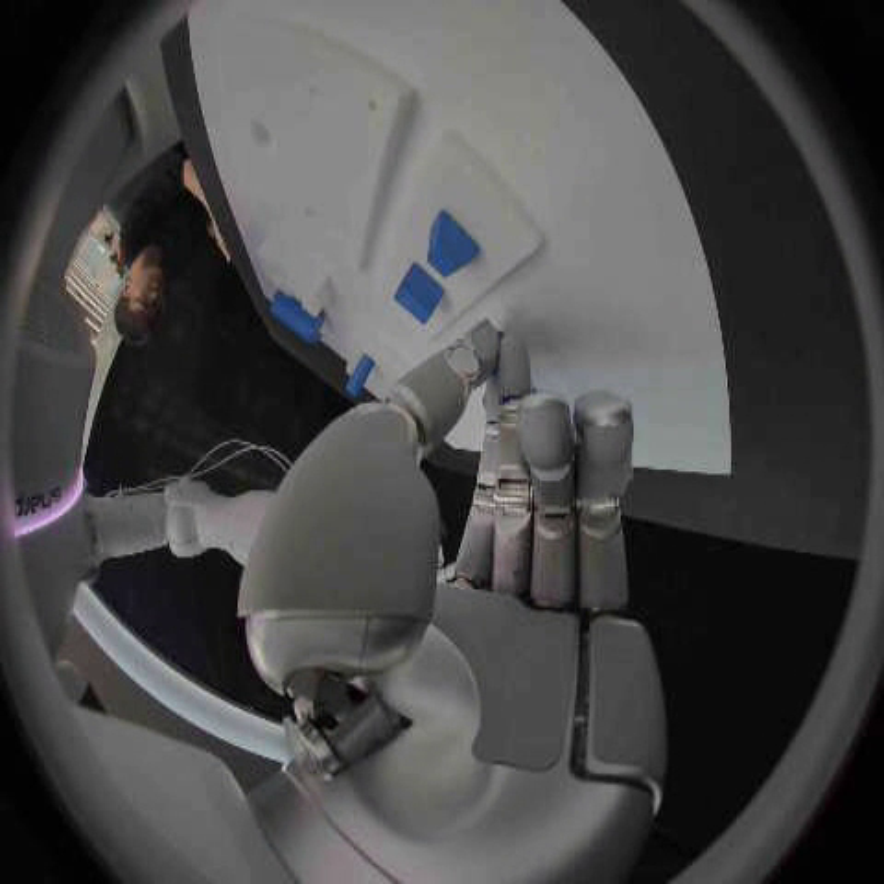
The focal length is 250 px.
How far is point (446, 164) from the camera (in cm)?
7.1
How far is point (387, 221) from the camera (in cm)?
11.4
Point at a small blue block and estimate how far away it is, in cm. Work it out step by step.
Position in the image: (452, 247)
Edges: (431, 229), (464, 265)
Apparent span = sqrt((464 - 431)**2 + (265 - 229)**2) = 49 px
Actual span ~ 1.7 cm
Depth = focal length * actual span / apparent span = 250 * 1.7 / 49 = 8.7 cm
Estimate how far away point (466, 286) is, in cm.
11.5
